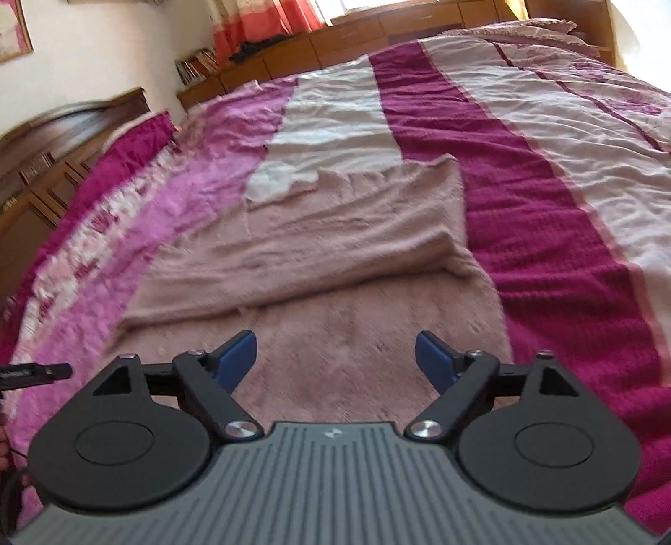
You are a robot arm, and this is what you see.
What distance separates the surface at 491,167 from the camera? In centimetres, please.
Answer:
32cm from the camera.
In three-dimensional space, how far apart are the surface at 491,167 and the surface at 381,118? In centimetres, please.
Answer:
My estimate is 31cm.
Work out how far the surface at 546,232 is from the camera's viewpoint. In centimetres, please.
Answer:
22cm or so.
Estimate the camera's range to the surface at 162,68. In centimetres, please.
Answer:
Somewhere near 191cm.
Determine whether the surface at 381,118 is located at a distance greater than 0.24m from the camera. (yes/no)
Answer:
yes
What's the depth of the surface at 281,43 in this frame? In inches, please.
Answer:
73in or so.
